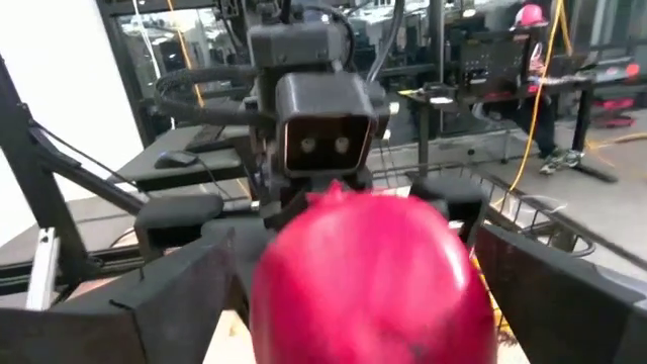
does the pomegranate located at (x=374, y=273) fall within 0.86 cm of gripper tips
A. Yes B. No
B
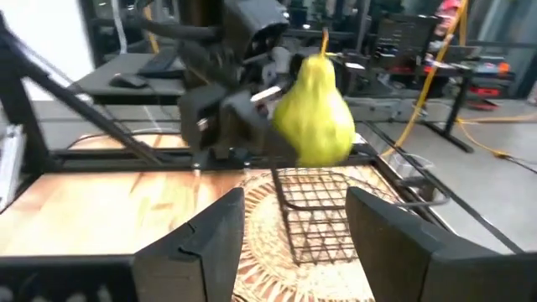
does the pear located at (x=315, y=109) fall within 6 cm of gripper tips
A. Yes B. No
B
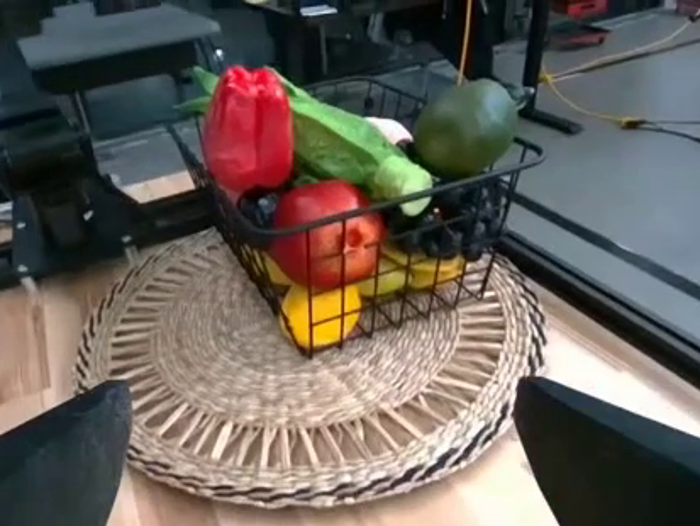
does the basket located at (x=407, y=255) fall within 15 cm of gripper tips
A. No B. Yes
A
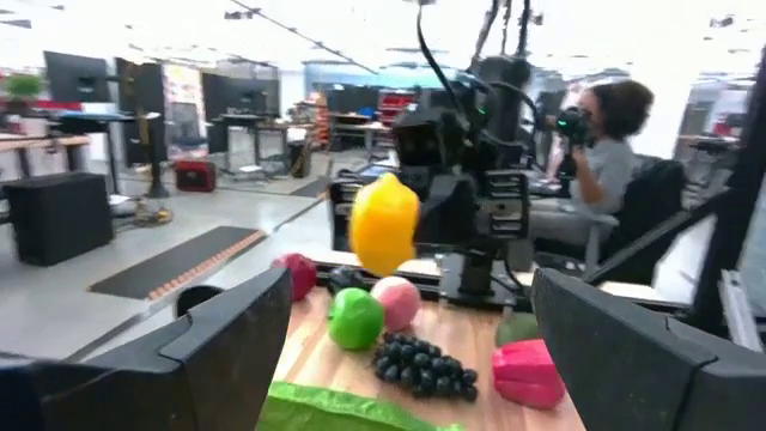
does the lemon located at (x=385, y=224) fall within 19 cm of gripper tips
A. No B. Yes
B
